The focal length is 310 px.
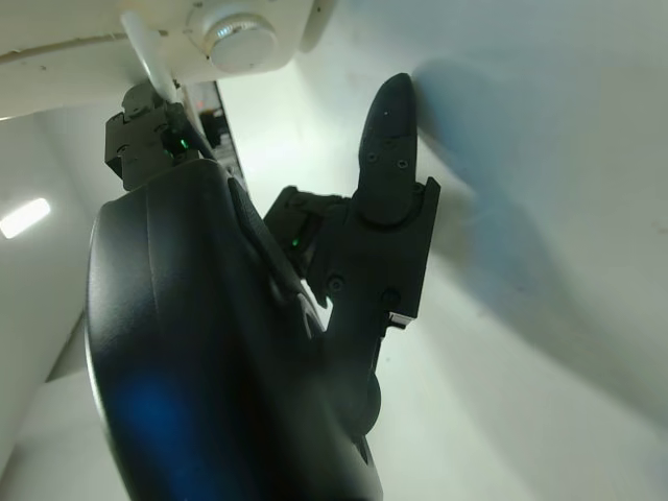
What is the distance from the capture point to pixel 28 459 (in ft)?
6.880

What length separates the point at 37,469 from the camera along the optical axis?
2.020 metres

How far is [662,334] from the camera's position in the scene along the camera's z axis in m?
0.067

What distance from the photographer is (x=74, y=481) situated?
6.299 feet

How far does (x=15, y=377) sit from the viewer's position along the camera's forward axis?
2.558 meters

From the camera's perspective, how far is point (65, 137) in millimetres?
2921

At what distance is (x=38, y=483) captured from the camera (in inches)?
75.75

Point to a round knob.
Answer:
[242,39]
